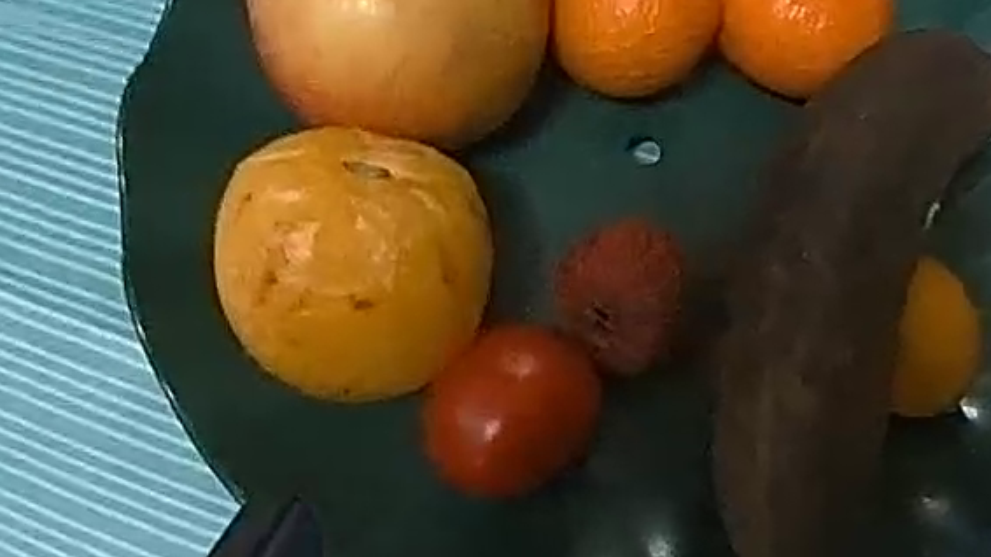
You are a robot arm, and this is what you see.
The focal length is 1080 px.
If the apple and the blackened banana traded places, would the blackened banana then be on the left or right of the apple in the photo?
left
Which has fewer pixel columns between it and the image's left edge: the apple or the blackened banana?
the apple
